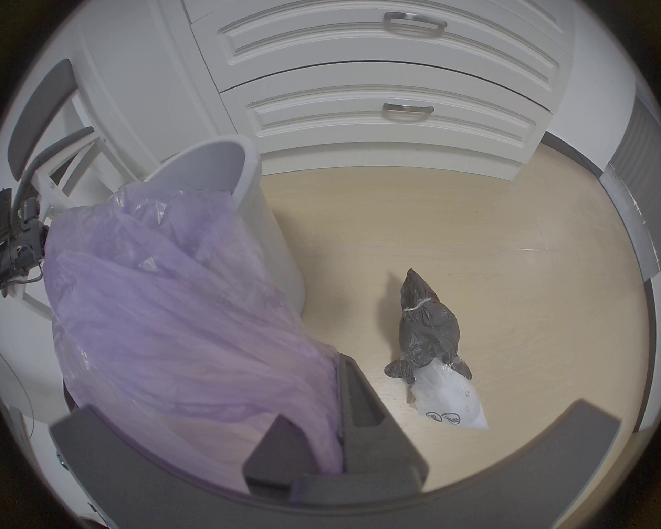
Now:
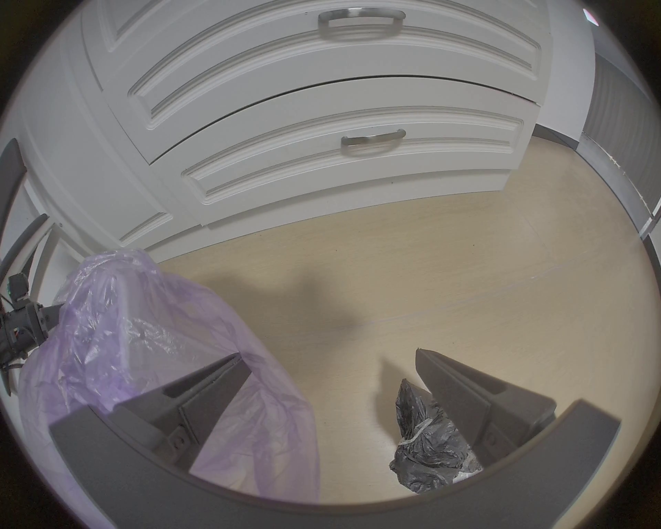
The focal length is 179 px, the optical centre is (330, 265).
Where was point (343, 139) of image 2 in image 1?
[385, 104]
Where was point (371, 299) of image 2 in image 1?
[386, 229]
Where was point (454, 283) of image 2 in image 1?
[455, 233]
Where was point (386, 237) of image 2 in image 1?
[405, 190]
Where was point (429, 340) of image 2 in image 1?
[427, 267]
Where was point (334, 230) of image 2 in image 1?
[363, 178]
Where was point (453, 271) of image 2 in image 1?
[455, 224]
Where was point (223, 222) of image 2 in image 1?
[268, 156]
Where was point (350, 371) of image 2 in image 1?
[362, 278]
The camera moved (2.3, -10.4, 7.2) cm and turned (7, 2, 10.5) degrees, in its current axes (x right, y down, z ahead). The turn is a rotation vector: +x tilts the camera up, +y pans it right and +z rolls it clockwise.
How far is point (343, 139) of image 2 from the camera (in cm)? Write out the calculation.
Same point in image 1: (385, 104)
Lens distortion: too large to triangulate
Depth ≈ 25.1 cm
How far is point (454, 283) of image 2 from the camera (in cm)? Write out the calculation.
Same point in image 1: (455, 233)
Lens distortion: too large to triangulate
Depth ≈ 27.4 cm
